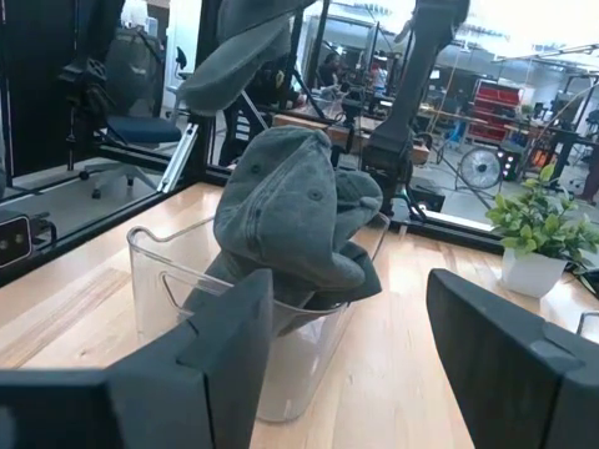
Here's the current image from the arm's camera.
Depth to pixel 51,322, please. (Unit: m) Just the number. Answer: 0.36
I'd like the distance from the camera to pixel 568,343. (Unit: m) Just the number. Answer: 0.07
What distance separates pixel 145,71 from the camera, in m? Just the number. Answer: 3.49
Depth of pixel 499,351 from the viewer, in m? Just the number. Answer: 0.07
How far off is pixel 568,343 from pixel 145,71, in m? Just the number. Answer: 3.93
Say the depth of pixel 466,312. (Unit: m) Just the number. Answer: 0.08
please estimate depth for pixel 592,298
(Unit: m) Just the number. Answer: 0.63
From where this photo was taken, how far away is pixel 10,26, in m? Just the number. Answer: 2.65
